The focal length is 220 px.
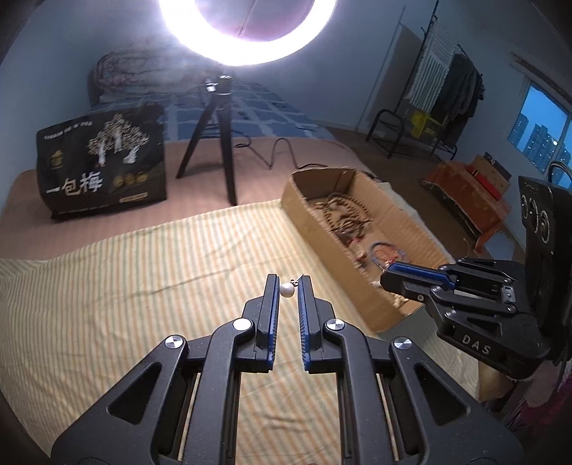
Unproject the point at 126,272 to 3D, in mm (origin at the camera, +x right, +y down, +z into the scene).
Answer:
(-192, 56, 210)

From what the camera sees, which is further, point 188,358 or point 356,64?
point 356,64

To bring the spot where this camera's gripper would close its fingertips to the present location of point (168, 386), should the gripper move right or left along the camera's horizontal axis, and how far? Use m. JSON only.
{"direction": "left", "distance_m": 0.034}

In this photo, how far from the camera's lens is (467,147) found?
1.99 m

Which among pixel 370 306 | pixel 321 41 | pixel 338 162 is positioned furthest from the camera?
pixel 321 41

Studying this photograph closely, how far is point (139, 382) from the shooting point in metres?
0.04

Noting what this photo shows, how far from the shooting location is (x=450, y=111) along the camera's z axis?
150.5 cm

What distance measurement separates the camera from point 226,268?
10.12 inches

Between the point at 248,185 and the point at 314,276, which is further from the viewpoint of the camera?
the point at 248,185

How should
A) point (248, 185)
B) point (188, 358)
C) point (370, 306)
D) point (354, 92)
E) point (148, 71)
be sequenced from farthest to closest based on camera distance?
point (354, 92), point (148, 71), point (248, 185), point (370, 306), point (188, 358)

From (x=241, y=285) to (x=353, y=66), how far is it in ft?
6.55

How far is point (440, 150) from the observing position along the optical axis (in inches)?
95.18

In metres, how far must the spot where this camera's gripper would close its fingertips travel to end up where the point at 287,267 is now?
0.15

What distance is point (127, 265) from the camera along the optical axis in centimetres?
21.6

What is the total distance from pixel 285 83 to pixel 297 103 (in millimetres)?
215

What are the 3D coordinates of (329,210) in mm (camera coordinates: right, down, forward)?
(74, -26, 377)

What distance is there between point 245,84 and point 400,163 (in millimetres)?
1418

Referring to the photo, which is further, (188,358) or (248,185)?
(248,185)

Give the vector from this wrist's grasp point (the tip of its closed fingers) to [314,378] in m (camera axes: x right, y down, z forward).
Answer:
(0.029, 0.123, 0.056)

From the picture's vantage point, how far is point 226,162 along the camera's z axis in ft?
1.05

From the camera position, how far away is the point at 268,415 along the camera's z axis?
0.15 m

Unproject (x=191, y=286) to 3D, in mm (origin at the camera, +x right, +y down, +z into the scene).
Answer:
(-108, 69, 227)

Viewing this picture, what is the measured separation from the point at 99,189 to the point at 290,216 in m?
0.30

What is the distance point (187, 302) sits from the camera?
21.2 cm

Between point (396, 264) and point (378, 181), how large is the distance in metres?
0.43

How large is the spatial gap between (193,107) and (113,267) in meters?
0.69

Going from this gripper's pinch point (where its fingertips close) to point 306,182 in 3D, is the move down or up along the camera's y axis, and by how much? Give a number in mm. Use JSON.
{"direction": "up", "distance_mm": 106}
